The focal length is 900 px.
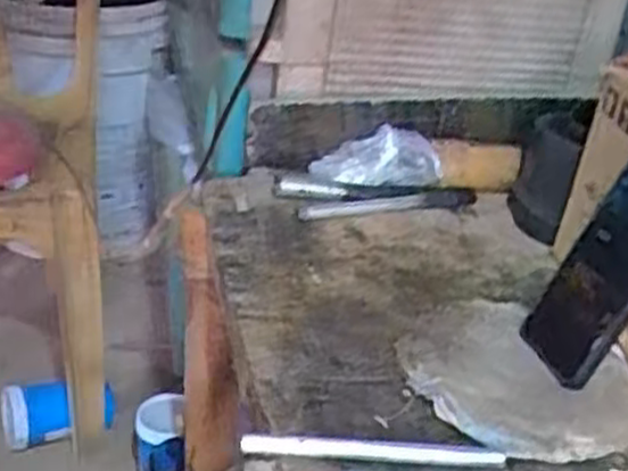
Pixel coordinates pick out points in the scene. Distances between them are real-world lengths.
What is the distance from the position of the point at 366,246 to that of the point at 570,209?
6.81 inches

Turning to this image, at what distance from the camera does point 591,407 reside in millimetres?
605

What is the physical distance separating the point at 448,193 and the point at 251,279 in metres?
0.229

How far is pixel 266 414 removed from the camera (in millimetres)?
592

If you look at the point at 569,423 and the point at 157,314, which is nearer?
the point at 569,423

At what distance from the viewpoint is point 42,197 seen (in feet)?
3.565

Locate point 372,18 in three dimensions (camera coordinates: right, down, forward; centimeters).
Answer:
(5.6, -20.7, 85.7)

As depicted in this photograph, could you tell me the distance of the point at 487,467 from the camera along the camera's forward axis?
0.546 meters

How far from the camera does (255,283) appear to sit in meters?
0.717

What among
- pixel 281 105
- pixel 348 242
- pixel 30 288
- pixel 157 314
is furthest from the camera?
pixel 30 288

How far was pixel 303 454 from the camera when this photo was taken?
542mm

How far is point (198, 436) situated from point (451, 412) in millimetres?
441

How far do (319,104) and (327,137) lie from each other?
0.033 m

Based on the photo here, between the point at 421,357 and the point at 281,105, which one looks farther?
the point at 281,105

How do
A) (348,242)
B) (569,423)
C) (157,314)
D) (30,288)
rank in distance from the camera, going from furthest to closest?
1. (30,288)
2. (157,314)
3. (348,242)
4. (569,423)

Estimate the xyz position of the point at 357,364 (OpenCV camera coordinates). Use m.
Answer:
(0.031, 0.091, 0.629)

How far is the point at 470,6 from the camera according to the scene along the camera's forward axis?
2.738 ft

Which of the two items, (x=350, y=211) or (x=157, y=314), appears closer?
(x=350, y=211)

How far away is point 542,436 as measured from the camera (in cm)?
57.1

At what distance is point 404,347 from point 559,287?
119 millimetres

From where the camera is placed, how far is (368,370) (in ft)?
2.048

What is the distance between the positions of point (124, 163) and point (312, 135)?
75.0 cm

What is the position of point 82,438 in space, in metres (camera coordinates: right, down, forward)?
(-0.325, 0.285, 1.259)
